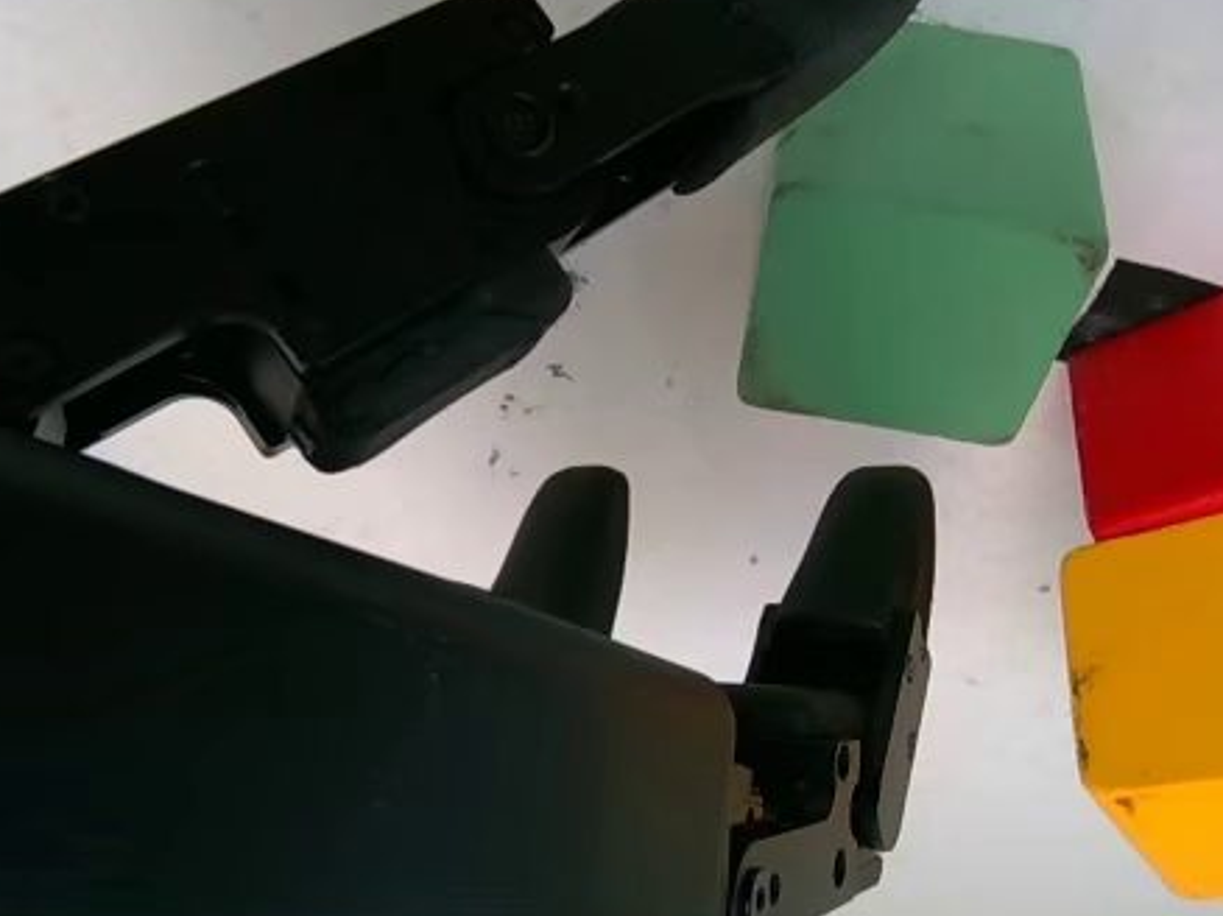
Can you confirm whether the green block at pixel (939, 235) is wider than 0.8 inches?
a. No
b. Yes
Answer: b
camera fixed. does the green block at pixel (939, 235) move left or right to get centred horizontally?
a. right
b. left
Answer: b
